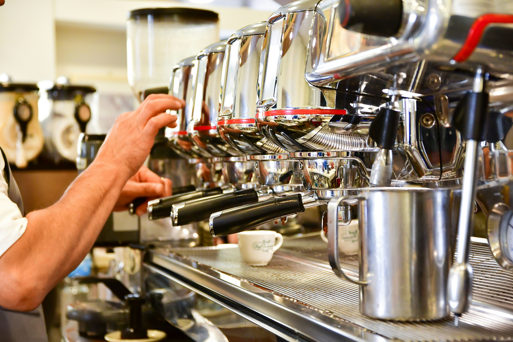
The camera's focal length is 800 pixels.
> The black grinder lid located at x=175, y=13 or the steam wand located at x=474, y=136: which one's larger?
steam wand
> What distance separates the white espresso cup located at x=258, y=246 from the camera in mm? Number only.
1142
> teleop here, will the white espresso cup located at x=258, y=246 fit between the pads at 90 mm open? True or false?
True.
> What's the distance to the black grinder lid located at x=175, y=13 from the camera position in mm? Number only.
1598
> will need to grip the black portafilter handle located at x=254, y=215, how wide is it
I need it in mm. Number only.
26
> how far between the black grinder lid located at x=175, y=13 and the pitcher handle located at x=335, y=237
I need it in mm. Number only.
919
